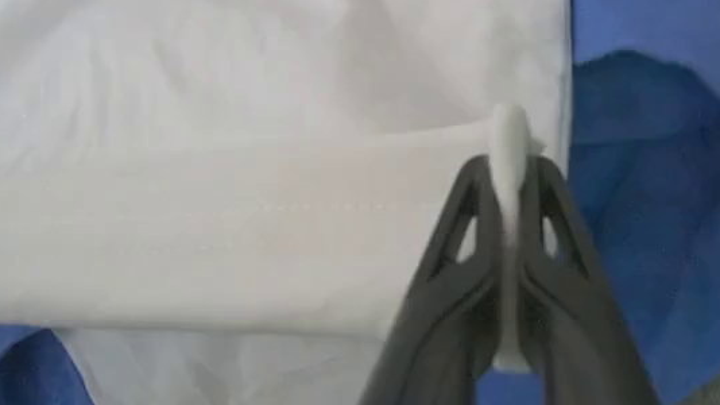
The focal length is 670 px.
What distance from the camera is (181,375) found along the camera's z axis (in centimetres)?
22.8

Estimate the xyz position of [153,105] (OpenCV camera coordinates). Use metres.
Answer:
(-0.060, -0.029, 0.212)

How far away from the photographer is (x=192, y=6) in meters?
0.215

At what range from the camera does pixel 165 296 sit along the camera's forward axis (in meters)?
0.155

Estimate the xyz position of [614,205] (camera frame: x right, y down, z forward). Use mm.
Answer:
(54, 1, 139)

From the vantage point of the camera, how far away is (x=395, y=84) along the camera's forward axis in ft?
0.524

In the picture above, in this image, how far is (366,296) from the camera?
0.426ft

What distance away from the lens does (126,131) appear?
0.221 m

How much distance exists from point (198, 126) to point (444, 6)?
8.2 centimetres

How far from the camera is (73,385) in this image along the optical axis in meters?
0.269

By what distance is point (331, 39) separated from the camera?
0.172 metres

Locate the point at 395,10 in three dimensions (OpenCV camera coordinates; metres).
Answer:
(0.008, -0.048, 0.166)

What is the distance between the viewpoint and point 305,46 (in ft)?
0.582
